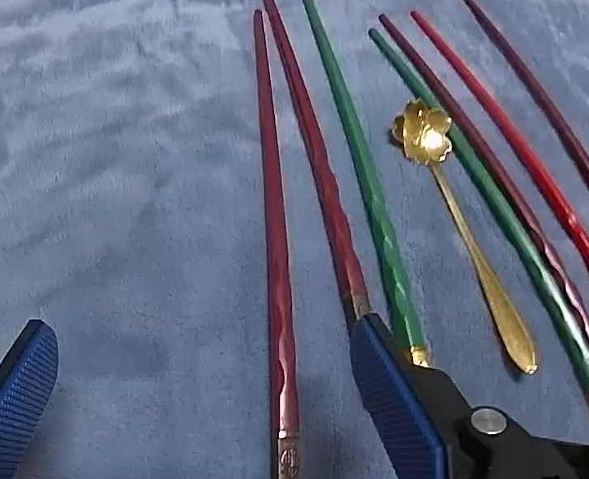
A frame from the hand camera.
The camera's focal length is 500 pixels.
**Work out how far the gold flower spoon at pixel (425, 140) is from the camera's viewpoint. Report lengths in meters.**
0.20 m

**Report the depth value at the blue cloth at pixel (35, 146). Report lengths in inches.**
7 in

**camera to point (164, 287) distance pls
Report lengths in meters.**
0.16 m

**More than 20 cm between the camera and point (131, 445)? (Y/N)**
N

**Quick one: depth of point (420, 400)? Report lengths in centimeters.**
9 cm

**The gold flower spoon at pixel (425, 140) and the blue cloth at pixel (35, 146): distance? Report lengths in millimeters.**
160 mm

